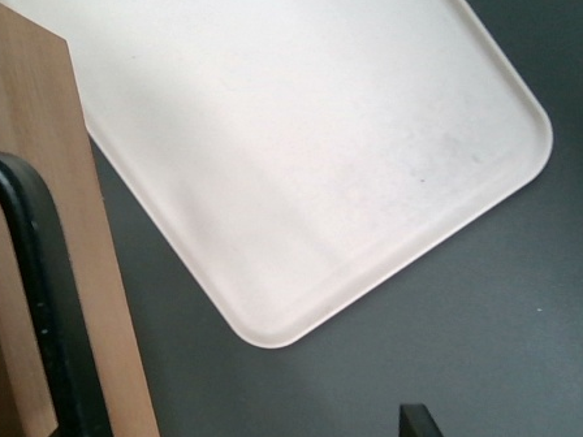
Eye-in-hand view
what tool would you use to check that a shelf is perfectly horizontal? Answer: a spirit level
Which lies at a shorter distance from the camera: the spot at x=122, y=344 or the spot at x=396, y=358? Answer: spot at x=122, y=344
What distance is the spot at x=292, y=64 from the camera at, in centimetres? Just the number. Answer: 37.0
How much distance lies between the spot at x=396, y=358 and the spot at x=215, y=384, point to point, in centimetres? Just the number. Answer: 14.5
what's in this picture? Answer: a white tray with rounded corners lies on a dark grey surface, with a wooden object with a black handle at the left edge.
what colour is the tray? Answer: the tray is white.
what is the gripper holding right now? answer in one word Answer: nothing
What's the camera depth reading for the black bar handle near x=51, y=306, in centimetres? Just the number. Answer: 11.0
